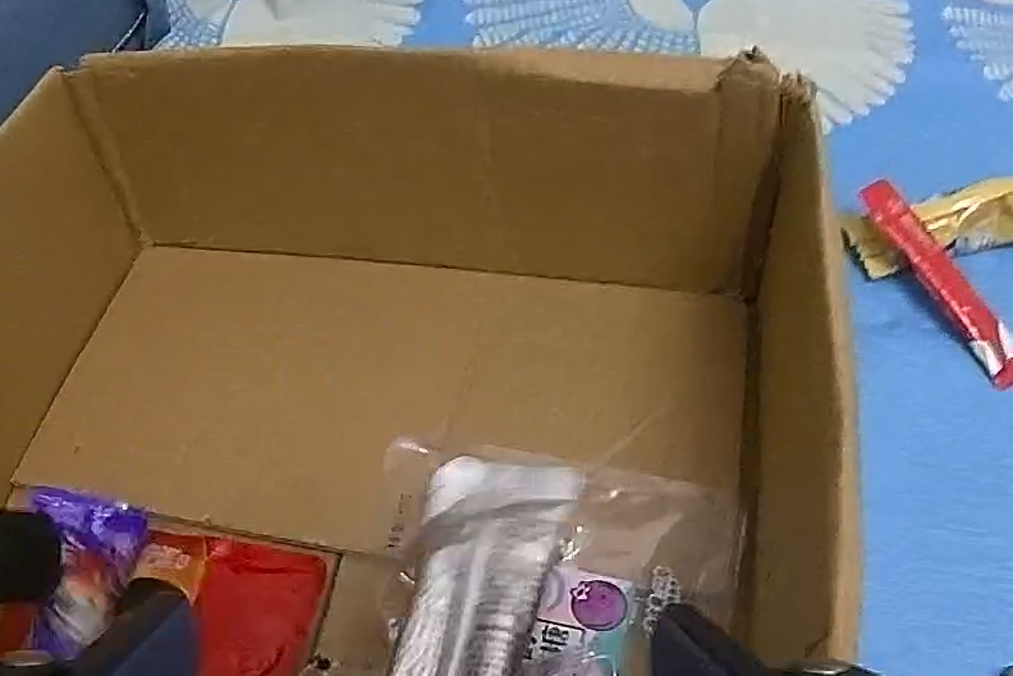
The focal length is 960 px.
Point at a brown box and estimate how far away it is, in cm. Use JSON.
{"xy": [204, 279], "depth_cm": 39.7}
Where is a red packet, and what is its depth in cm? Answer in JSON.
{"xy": [993, 343], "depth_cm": 34.2}
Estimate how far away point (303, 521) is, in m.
0.319
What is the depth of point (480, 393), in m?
0.344
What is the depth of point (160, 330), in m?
0.382
